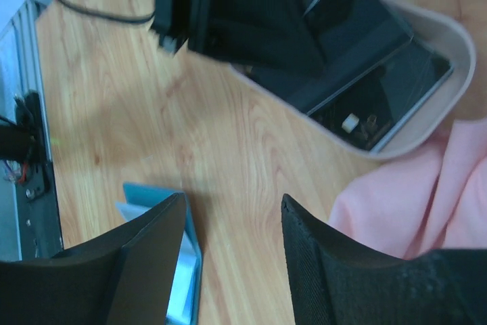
left shift needed to align gripper with the oval beige tray at x=439, y=30?
A. No
B. Yes
Answer: A
Tell me how far into the scene the oval beige tray at x=439, y=30 sits, measured from the camera.
A. 18.5 cm
B. 35.9 cm
Answer: A
